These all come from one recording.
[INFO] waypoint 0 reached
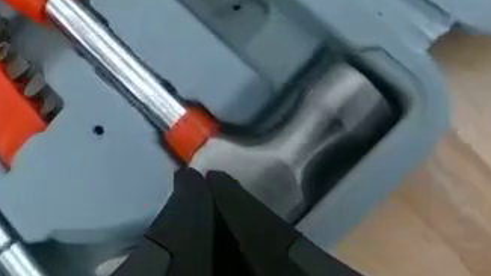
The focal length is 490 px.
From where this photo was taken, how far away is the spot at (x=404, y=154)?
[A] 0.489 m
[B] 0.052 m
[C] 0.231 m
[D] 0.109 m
D
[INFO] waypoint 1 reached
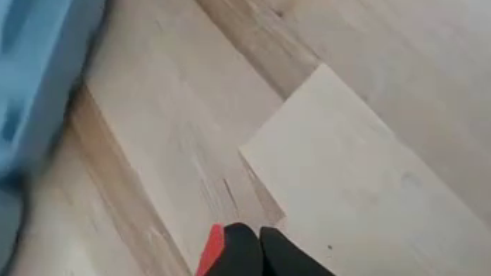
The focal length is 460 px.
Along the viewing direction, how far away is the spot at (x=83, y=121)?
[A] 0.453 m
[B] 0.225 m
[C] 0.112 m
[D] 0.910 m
B
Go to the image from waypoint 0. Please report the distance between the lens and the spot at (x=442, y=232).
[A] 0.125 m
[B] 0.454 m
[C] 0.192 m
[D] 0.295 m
A
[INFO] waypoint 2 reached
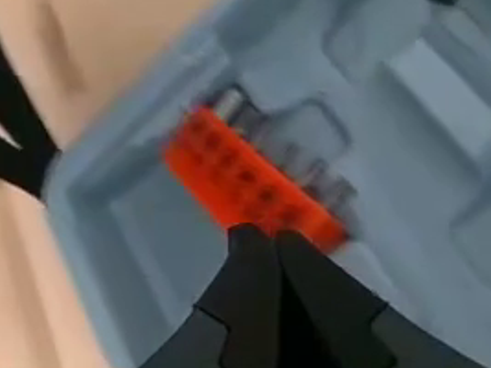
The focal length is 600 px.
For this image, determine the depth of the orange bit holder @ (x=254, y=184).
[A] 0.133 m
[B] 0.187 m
A
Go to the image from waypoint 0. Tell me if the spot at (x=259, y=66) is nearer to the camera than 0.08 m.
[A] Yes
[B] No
B
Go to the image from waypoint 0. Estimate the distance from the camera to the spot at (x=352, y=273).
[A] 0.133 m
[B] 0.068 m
B
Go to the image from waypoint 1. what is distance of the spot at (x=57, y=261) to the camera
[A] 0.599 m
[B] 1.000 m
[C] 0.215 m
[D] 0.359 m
C
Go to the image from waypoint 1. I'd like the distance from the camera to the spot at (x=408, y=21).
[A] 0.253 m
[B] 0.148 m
B
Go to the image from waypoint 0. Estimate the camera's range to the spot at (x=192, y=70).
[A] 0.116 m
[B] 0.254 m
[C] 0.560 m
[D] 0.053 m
A
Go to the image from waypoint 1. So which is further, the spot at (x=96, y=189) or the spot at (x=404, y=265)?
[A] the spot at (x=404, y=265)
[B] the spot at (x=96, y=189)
B
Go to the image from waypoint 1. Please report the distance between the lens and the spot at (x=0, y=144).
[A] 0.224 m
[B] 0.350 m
A
